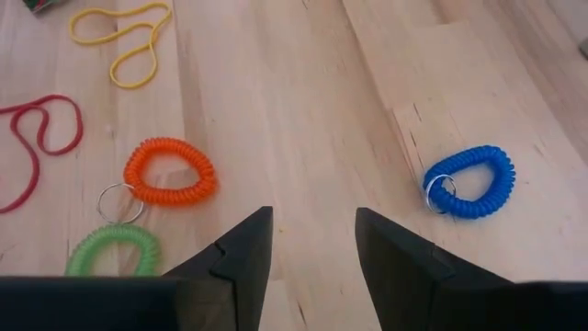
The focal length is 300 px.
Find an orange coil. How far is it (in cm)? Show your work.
Location: (166, 197)
Edge pixels: (124, 171), (214, 171)
Apparent size = 214 - 124 = 90 px
Actual size ≈ 5.6 cm
Distance from the camera = focal length · actual size / apparent size = 300 · 5.6 / 90 = 18.7 cm
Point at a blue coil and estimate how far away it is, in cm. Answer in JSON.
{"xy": [489, 155], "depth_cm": 18.4}
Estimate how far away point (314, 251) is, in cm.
17.2
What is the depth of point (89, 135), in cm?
20.2
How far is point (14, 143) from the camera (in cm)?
20.0
